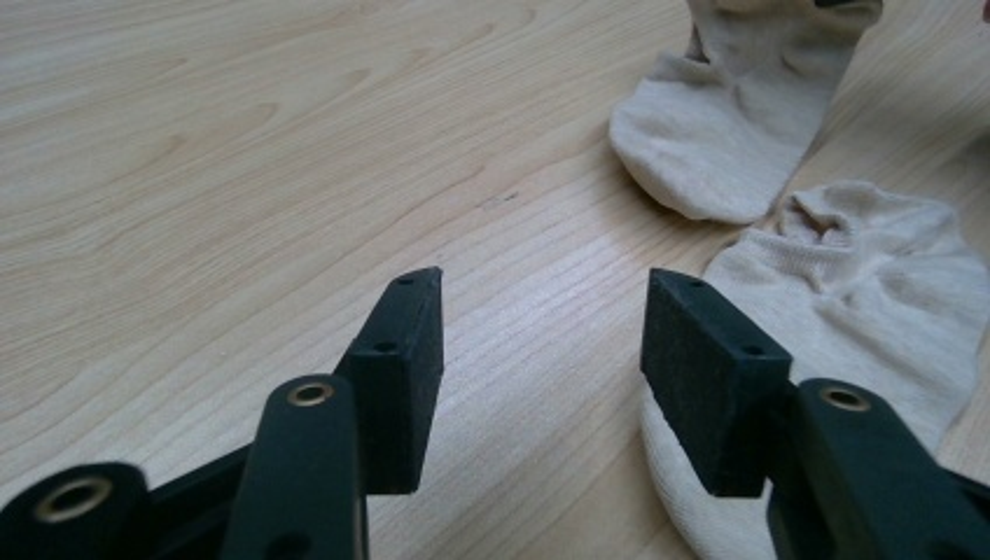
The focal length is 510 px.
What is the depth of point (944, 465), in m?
0.147
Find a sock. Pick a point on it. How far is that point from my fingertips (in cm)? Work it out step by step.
Where the fingertips would meet: pixel (538, 314), depth ≈ 11.4 cm
Sock: pixel (715, 122), depth ≈ 22.2 cm
Ahead = object depth - fingertip depth = 22.2 - 11.4 = 10.8 cm
Right of the fingertips ≈ 8.7 cm
Down from the fingertips ≈ -7.7 cm
Total distance = √(ahead² + right² + down²) = √(10.8² + 8.7² + (-7.7)²) = 15.9 cm
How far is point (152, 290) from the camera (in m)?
0.168
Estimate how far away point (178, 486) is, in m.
0.062
